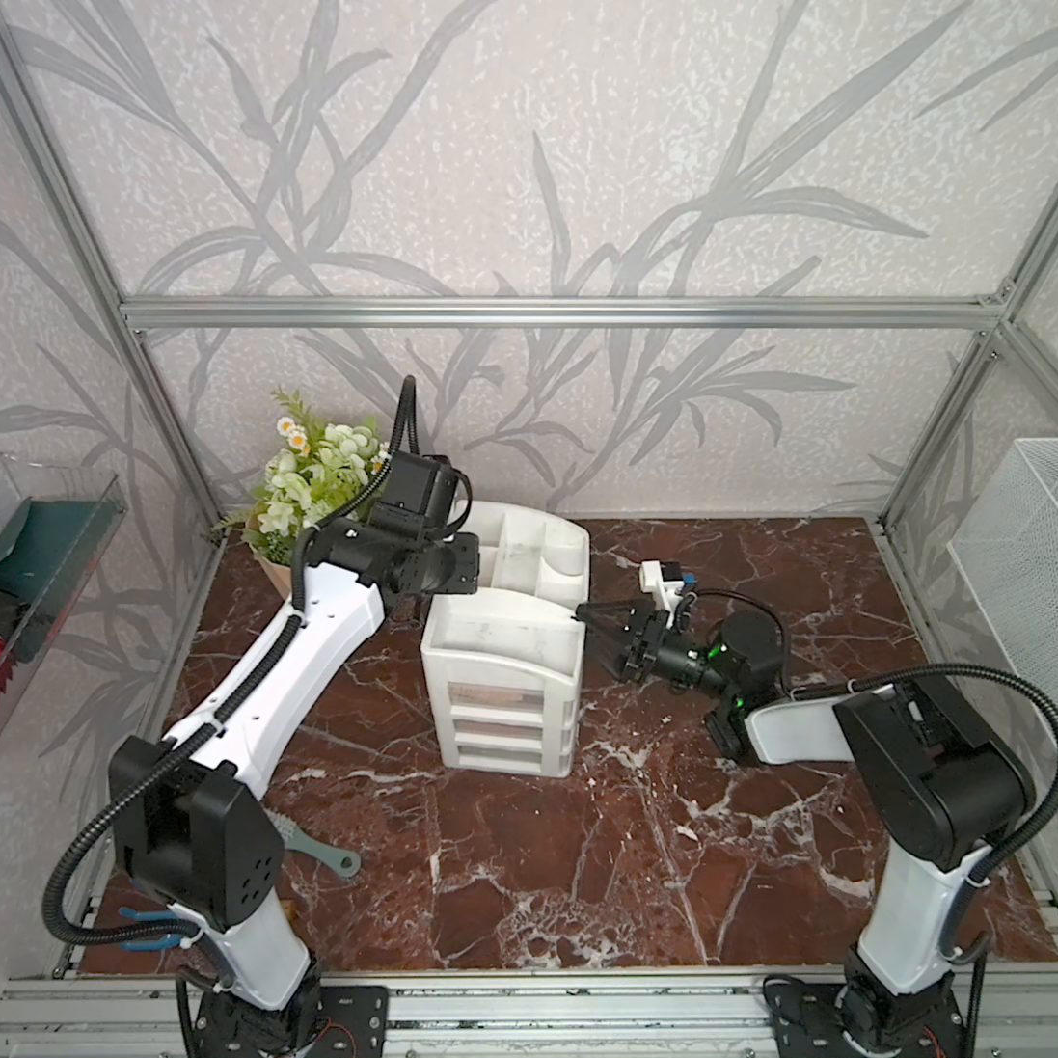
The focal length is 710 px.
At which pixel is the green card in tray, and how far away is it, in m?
(49, 544), 0.777 m
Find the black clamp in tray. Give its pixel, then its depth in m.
(2, 609), 0.666 m
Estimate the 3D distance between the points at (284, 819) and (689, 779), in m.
0.518
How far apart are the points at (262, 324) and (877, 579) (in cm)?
101.9
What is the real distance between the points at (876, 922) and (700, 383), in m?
0.751
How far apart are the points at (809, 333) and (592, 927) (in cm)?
84.7
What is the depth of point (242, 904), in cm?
47.6
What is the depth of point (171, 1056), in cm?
73.5
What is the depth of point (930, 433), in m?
1.115
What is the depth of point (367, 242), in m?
0.914
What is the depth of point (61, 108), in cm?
78.8
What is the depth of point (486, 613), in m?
0.823
